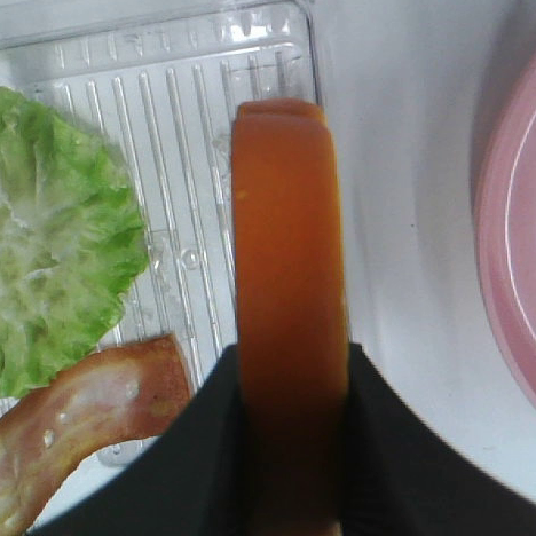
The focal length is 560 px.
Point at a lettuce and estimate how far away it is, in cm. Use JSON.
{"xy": [34, 249], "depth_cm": 22.2}
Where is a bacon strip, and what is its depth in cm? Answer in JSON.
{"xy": [124, 393], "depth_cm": 24.9}
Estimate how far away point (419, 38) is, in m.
0.214
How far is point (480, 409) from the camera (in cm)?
24.1
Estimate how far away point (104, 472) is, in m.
0.264
